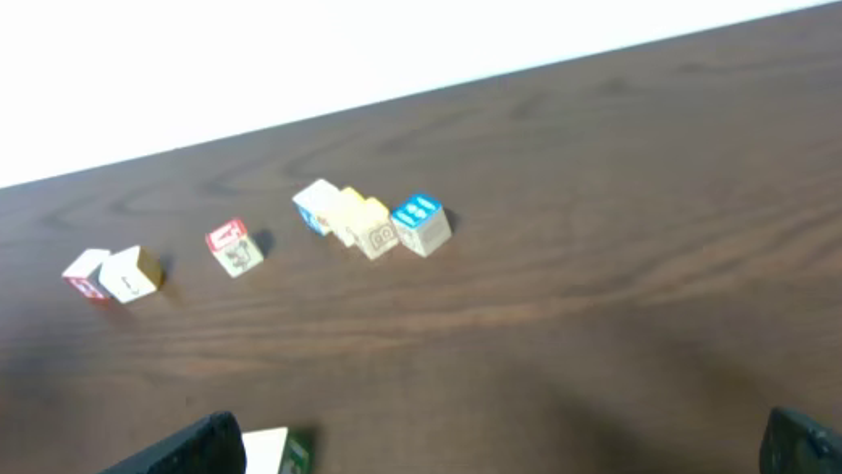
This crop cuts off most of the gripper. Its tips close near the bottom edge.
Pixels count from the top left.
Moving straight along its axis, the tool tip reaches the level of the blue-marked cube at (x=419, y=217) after 29 cm.
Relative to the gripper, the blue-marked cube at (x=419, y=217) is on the left.
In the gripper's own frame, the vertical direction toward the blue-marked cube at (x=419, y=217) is down.
